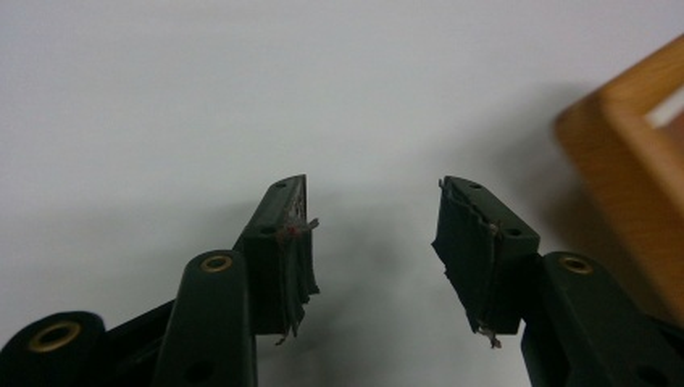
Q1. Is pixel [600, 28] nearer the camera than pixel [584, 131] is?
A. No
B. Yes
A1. A. No

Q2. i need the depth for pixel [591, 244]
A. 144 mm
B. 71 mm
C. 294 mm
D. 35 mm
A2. A. 144 mm

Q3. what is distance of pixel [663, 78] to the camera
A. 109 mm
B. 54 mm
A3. A. 109 mm

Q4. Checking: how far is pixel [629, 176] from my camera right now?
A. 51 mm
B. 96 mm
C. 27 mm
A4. B. 96 mm

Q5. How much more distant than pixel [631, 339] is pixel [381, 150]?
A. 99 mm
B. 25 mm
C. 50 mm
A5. A. 99 mm

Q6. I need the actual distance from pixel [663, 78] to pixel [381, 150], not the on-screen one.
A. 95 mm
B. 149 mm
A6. A. 95 mm

